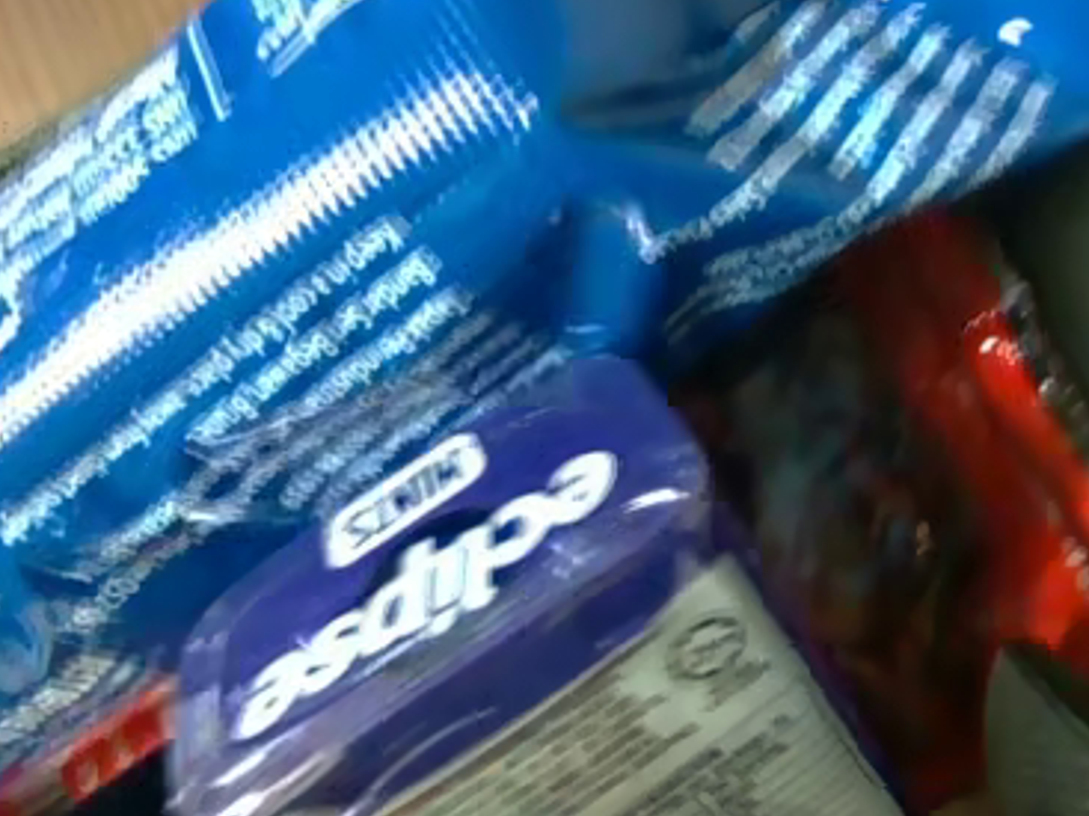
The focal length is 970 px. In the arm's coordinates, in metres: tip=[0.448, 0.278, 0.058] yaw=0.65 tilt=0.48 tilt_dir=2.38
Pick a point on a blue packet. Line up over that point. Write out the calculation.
Blue packet: pixel (520, 123)
Spot straight below the gripper: (657, 720)
Gap right in the picture ≈ -0.004 m
Gap up in the picture ≈ 0.049 m
Picture right, in the arm's axes = (cos(yaw), sin(yaw)) = (cos(0.65), sin(0.65)) = (0.796, 0.605)
Picture up, in the arm's axes = (-sin(yaw), cos(yaw)) = (-0.605, 0.796)
Move = gap right × picture right + gap up × picture up = -0.004 × (0.796, 0.605) + 0.049 × (-0.605, 0.796) = (-0.033, 0.037) m
Goal = tip + move = (0.448, 0.278) + (-0.033, 0.037) = (0.415, 0.315) m
Distance to move = √((-0.033)² + 0.037²) = 0.050 m
Lined up before moving (within 0.02 m)? 0.050 ≥ 0.02, so no
